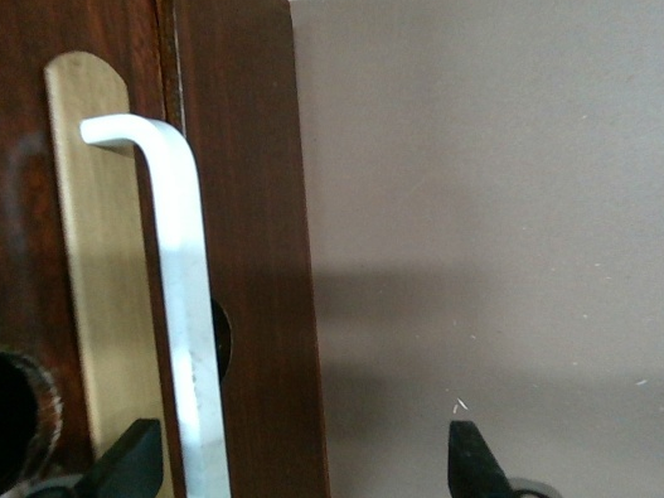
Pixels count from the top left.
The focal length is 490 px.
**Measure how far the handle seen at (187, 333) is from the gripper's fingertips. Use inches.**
2.4 inches

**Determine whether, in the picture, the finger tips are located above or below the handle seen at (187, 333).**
below

